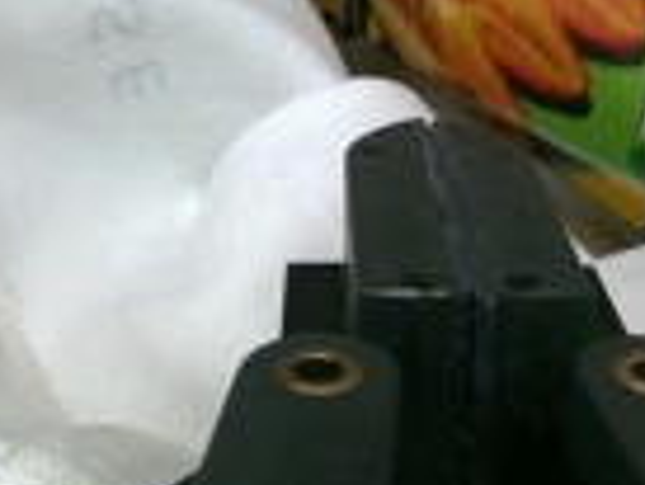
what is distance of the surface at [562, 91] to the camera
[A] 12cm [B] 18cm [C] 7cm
B

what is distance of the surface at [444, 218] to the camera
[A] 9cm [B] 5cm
A

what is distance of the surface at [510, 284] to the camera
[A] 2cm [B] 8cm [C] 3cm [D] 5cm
B

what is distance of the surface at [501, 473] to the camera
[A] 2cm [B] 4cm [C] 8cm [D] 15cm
C

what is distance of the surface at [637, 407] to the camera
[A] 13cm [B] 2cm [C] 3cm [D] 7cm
D

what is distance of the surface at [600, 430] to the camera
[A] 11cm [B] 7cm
B

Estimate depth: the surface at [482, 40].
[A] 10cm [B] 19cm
B

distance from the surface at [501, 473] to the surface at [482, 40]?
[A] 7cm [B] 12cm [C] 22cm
B

